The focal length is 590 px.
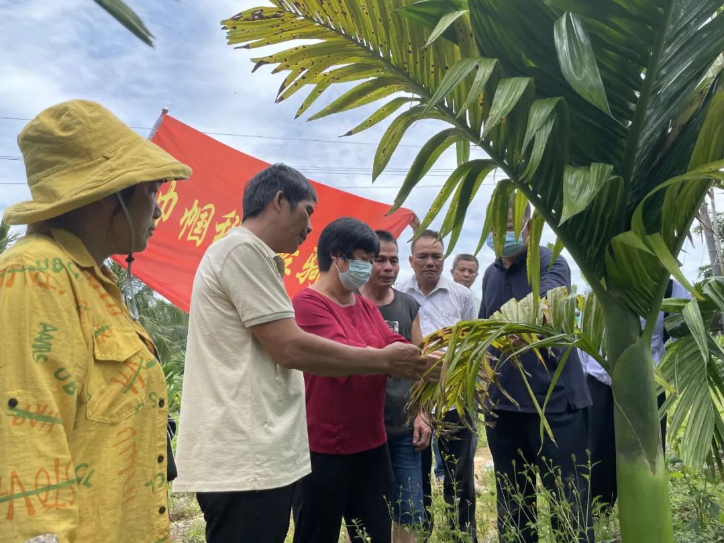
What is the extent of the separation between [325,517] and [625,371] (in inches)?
55.6

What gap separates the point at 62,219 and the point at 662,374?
203 centimetres

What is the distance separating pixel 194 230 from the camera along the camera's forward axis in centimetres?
480

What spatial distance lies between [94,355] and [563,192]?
1277 mm

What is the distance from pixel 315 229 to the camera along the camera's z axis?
560 centimetres

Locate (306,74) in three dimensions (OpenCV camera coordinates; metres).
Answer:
(-0.19, -0.68, 2.04)

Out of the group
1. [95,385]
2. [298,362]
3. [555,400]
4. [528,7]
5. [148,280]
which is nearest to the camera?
[95,385]

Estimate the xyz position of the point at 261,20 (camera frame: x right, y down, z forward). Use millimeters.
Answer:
(-326, -814, 1899)

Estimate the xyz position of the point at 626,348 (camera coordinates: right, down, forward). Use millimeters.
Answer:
(801, 232, 1774)

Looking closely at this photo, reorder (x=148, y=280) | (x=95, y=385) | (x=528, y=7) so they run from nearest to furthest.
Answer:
(x=95, y=385) → (x=528, y=7) → (x=148, y=280)

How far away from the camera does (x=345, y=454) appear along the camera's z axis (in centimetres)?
248

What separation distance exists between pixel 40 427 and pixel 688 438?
1975 mm

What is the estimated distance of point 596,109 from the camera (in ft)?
5.79

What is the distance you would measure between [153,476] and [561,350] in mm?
2199

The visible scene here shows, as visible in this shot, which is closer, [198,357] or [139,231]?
[139,231]

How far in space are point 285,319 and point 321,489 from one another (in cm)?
89

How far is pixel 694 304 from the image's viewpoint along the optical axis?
1.81 m

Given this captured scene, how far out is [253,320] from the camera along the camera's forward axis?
1.97 metres

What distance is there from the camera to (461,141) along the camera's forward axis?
7.07 feet

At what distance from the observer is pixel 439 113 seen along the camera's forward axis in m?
1.94

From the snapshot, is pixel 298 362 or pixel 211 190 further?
pixel 211 190

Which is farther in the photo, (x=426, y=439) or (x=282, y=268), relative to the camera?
(x=426, y=439)

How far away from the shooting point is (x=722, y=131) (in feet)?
4.83
